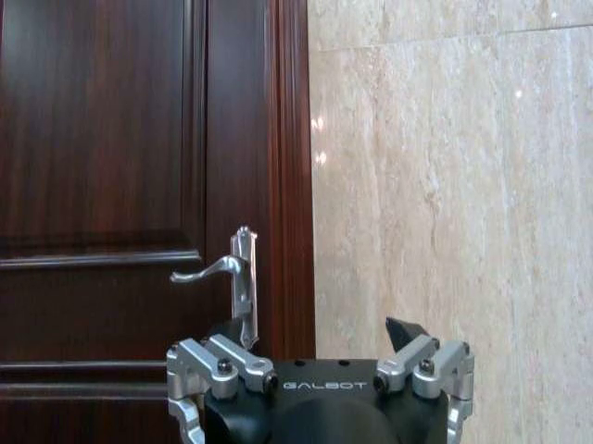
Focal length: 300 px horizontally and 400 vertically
Between the surface at (x=272, y=153) and the surface at (x=187, y=26), the one closer to the camera is the surface at (x=272, y=153).
Looking through the camera, the surface at (x=513, y=222) is about 14.6 in away.
From the viewpoint of this photo, the surface at (x=543, y=150) is 14.6 in away.
Checking the surface at (x=274, y=393) against the surface at (x=155, y=415), the farther from the camera turns out to be the surface at (x=155, y=415).
From the look of it, the surface at (x=320, y=307) is 15.5 in from the camera.
